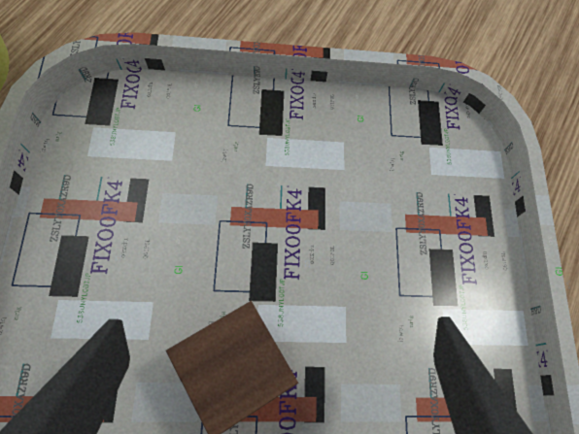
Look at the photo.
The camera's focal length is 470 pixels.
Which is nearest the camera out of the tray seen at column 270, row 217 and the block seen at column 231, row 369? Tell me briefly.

The block, it seems.

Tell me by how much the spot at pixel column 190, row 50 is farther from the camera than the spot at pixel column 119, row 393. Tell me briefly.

Around 3.4 cm, I think.

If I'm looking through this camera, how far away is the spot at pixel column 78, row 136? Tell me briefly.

20.0 cm from the camera.

